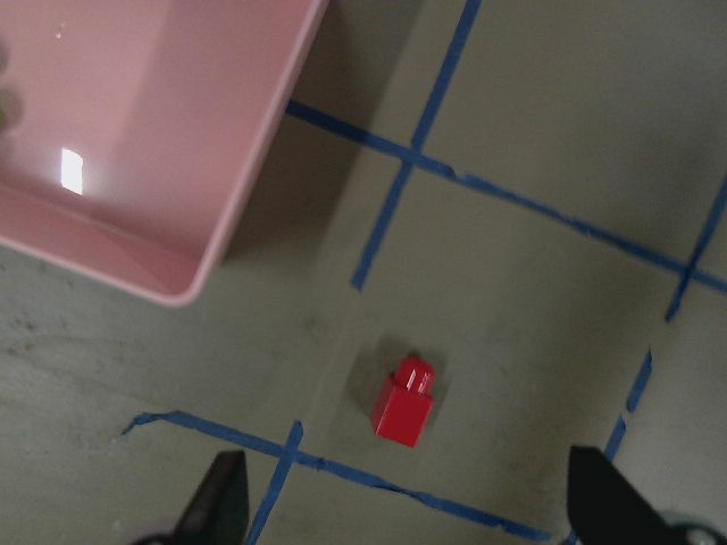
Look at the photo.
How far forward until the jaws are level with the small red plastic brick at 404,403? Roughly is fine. Roughly 8 in
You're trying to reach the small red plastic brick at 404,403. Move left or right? Right
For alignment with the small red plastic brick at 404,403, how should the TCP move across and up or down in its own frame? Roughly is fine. Right 1 in; down 2 in
